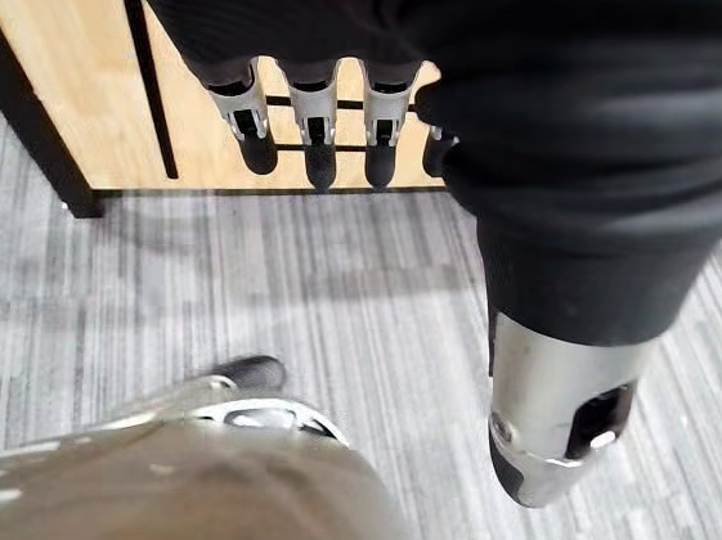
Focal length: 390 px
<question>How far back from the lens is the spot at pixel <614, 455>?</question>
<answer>653 mm</answer>
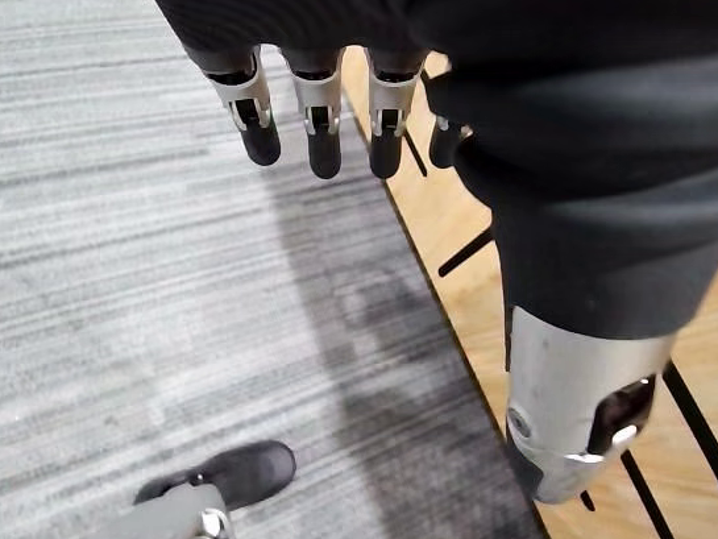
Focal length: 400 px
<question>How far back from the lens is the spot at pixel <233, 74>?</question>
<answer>111 mm</answer>
